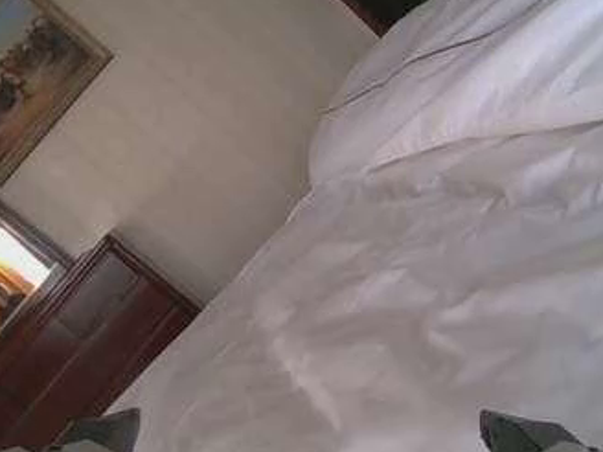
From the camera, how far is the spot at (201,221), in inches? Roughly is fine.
136
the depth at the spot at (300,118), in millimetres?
3546
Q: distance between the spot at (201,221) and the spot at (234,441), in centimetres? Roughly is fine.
275
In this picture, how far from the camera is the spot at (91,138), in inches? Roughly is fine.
132
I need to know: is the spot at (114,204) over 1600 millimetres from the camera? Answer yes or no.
yes
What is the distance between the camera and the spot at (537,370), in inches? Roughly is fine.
18
